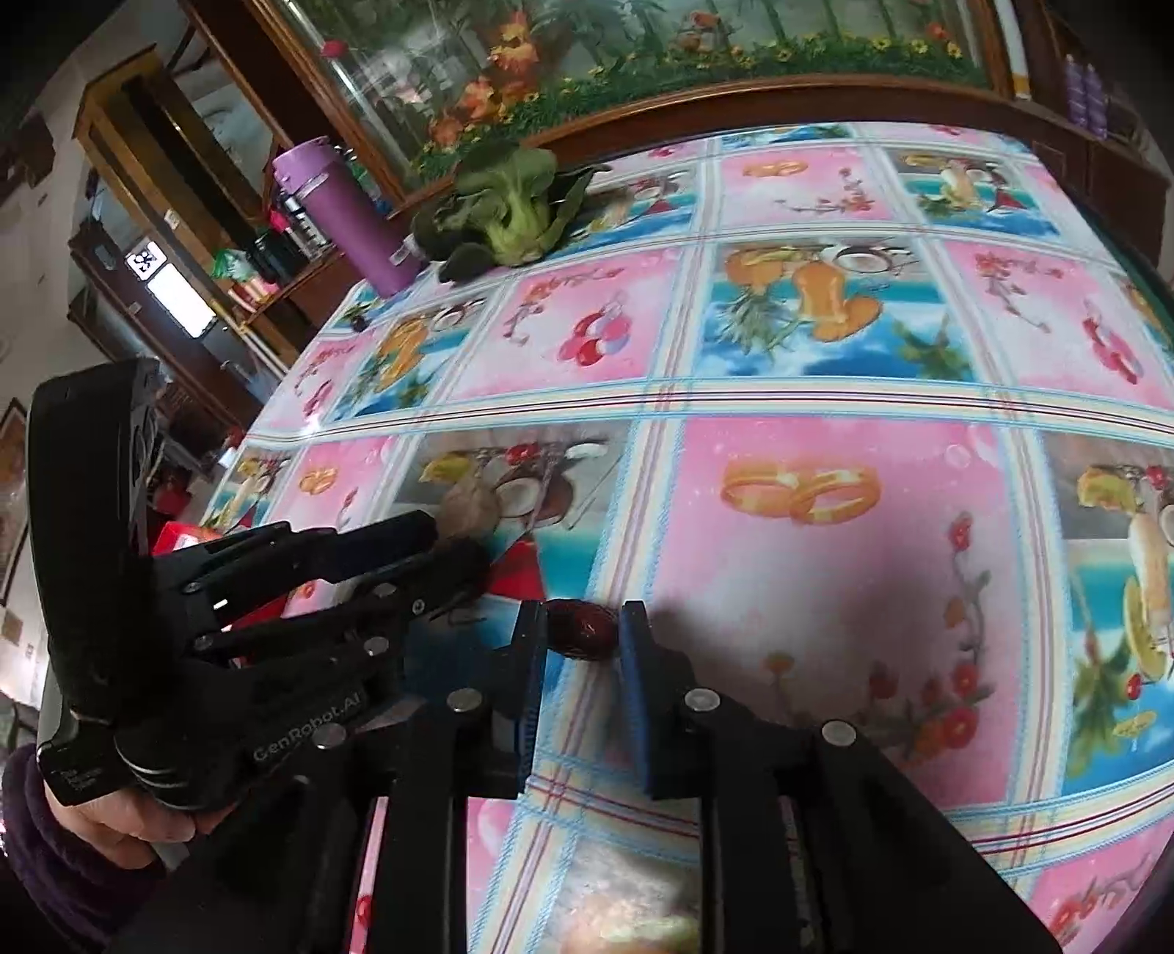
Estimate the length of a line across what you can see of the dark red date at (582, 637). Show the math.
True size ≈ 1.8 cm
Opposite edges: (582, 600), (582, 660)
Apparent size = 660 − 600 = 60 px
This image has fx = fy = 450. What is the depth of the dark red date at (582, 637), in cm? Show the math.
Distance from the camera = focal length × true size / apparent size = 450 × 1.8 / 60 = 13.5 cm
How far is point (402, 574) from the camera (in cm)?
13.8
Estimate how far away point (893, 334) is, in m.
0.150
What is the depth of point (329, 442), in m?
0.293
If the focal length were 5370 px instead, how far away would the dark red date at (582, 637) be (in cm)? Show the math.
Distance from the camera = focal length × true size / apparent size = 5370 × 1.8 / 60 = 161.1 cm
